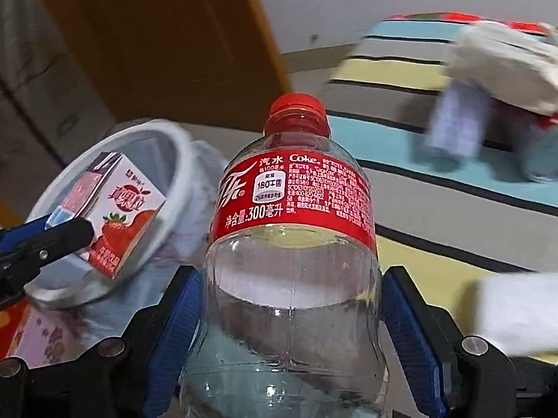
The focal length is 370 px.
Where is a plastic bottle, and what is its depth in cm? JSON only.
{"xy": [284, 384], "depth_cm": 8.2}
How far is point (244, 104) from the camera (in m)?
1.139
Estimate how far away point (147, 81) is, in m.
1.336
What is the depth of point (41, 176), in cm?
125.5
